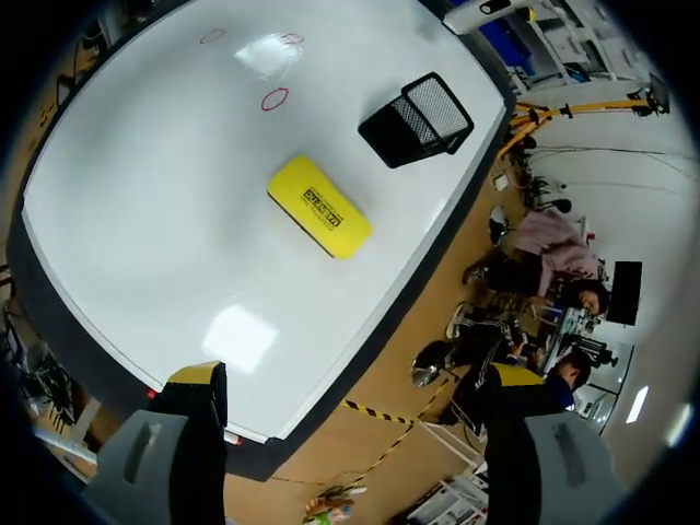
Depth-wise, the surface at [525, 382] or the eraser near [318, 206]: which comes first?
surface at [525, 382]

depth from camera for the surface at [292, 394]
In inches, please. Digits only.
9.9

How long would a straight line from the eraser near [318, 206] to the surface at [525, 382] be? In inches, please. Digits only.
8.1

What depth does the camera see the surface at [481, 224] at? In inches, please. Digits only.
62.0

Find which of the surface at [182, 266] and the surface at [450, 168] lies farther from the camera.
surface at [450, 168]

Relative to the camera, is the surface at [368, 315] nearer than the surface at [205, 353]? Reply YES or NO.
NO.

